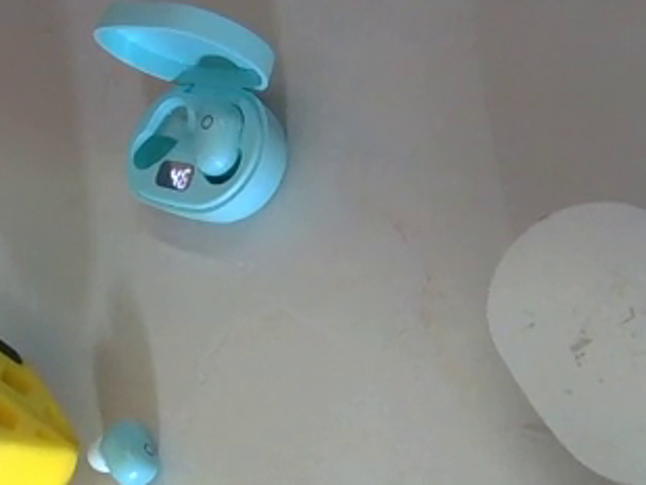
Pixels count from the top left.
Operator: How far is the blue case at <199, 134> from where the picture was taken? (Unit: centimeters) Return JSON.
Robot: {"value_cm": 24.5}
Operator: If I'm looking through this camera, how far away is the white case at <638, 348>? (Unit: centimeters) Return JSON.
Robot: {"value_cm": 15.7}
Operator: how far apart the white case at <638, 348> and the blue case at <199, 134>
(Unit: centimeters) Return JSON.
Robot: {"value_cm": 13.8}
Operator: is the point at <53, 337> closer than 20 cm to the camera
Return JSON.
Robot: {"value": false}
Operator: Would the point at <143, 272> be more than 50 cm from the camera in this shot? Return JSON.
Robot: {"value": false}
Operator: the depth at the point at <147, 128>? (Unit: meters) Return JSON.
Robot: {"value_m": 0.268}
